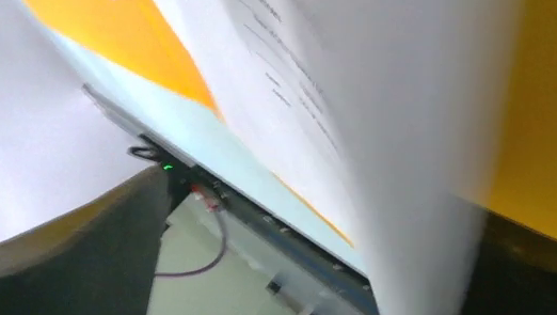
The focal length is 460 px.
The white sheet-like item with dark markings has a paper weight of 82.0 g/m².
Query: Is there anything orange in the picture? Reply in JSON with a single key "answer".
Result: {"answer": "yes"}
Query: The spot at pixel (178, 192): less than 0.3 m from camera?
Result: no
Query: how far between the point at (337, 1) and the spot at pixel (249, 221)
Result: 0.513 m or so.
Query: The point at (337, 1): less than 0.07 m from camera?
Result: no
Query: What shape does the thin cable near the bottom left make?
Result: It bends in a curve.
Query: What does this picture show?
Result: A blurry, tilted close-up shows a white sheet-like surface with dark markings against orange and pale blue areas, with a dark strip and a thin cable below and dark gripper parts at the lower corners.
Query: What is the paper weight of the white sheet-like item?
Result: 82.0 g/m²
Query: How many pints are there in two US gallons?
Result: There are 16 pints in two US gallons.
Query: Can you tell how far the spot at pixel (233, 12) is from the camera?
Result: The depth is 0.183 m.
